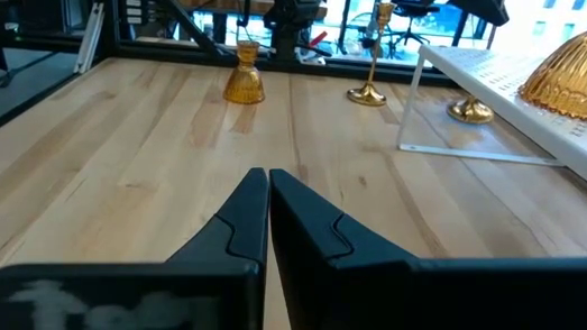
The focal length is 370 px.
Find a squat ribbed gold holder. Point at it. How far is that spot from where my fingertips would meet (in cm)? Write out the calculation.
Where the fingertips would meet: at (276, 190), depth ≈ 10.9 cm
Squat ribbed gold holder: at (244, 89), depth ≈ 58.3 cm
Ahead = object depth - fingertip depth = 58.3 - 10.9 = 47.4 cm
Right of the fingertips ≈ -0.5 cm
Down from the fingertips ≈ -8.0 cm
Straight-line distance = sqrt(ahead^2 + right^2 + down^2) = sqrt(47.4^2 + (-0.5)^2 + (-8.0)^2) = 48.1 cm
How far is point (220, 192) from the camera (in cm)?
37.2
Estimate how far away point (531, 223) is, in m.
0.356
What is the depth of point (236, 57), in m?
0.744
